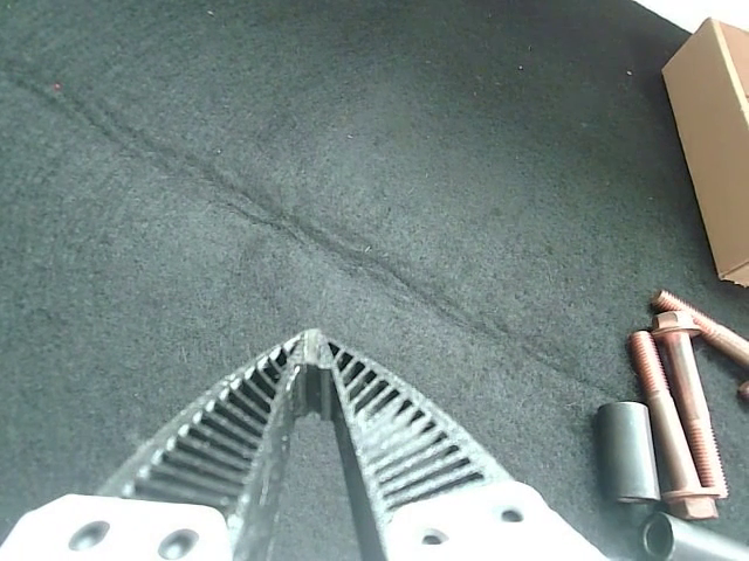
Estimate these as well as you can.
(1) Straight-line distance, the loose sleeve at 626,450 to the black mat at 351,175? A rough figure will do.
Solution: 0.15 m
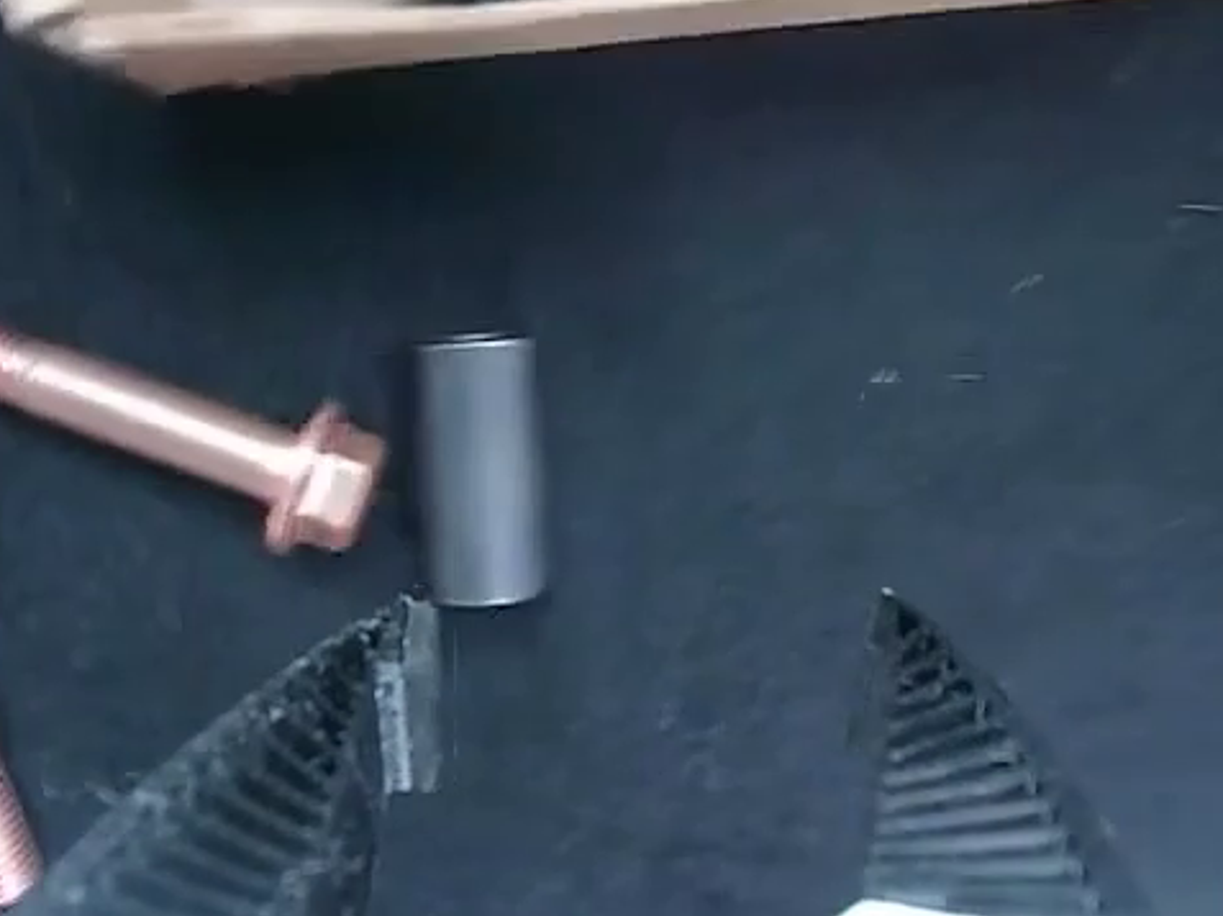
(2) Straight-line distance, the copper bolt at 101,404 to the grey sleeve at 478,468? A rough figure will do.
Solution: 0.05 m
